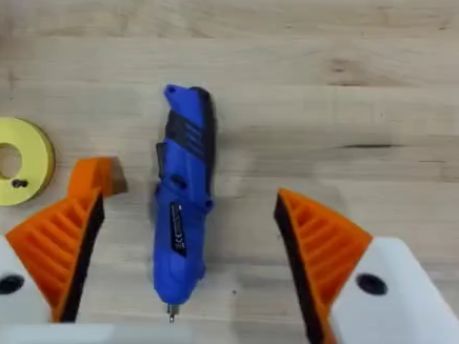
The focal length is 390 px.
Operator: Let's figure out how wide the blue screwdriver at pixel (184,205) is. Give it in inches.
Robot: About 2.1 inches.
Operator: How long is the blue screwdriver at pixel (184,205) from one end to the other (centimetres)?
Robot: close to 21.4 centimetres
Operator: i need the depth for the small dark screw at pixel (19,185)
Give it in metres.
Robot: It's about 0.369 metres away.
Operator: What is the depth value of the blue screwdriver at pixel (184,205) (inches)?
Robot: That's 13.7 inches.
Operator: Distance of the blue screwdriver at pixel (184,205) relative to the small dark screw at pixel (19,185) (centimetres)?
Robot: 16.0 centimetres
